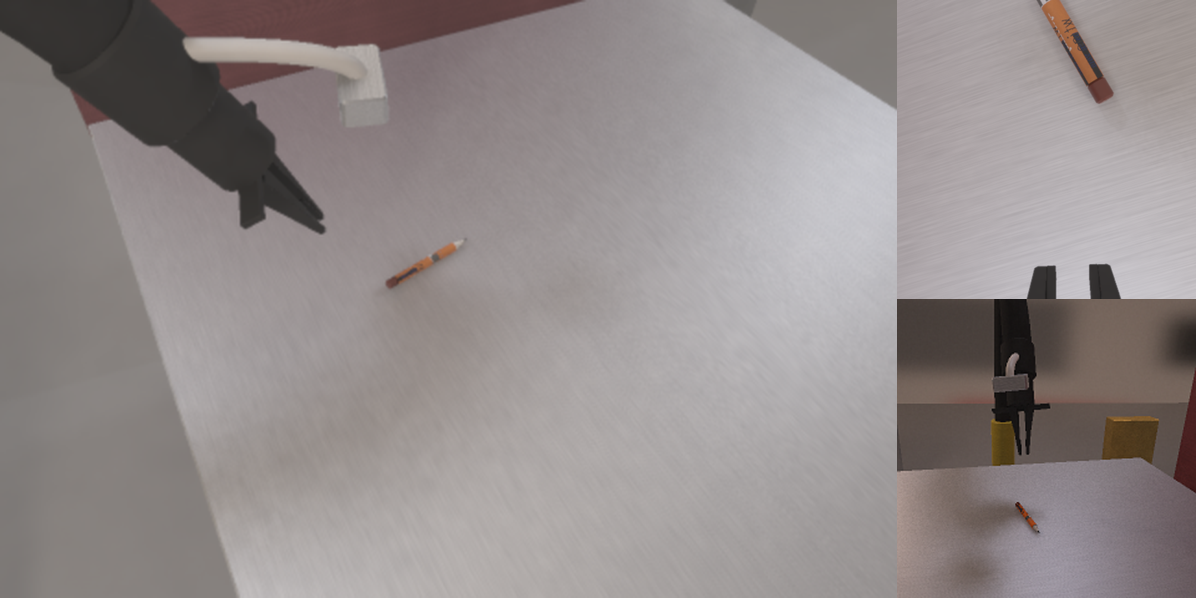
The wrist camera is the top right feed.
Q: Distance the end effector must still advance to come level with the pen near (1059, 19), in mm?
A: 109 mm
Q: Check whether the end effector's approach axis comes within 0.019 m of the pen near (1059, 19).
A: no
